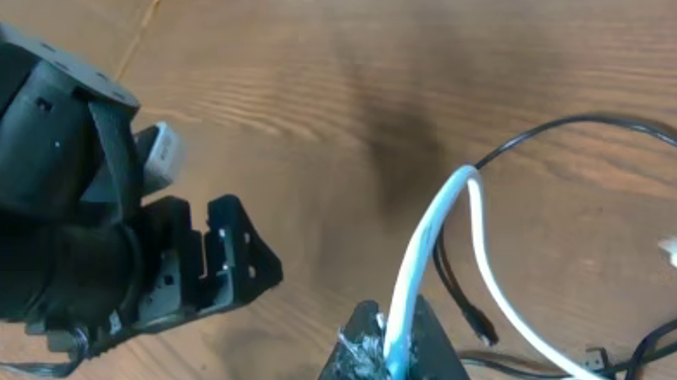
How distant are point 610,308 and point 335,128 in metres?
0.307

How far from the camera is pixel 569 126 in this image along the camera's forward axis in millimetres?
399

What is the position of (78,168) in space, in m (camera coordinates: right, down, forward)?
(-0.109, -0.010, 0.243)

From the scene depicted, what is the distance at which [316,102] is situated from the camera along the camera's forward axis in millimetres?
590

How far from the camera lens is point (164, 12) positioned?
2.996ft

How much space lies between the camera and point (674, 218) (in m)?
0.334

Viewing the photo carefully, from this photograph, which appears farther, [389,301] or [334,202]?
[334,202]

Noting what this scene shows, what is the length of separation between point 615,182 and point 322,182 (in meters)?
0.270

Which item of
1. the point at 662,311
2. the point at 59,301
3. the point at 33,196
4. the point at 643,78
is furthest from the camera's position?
the point at 643,78

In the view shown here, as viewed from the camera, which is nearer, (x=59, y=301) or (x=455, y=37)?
(x=59, y=301)

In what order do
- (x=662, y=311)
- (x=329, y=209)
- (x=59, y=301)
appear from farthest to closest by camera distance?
(x=329, y=209) → (x=662, y=311) → (x=59, y=301)

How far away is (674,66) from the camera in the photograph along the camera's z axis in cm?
36.4

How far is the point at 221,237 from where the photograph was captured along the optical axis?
1.068ft

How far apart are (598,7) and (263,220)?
366 mm

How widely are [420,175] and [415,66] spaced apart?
114 mm

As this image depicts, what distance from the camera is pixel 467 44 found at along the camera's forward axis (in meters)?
0.487

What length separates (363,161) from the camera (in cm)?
51.8

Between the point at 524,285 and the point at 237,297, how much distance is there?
196mm

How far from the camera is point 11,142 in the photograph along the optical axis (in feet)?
0.745

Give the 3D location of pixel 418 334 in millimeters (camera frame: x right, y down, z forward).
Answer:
(12, 21, 85)

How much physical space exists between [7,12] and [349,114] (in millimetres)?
570

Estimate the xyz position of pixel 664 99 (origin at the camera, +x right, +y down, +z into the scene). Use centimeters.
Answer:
(22.1, -6.1, 36.1)
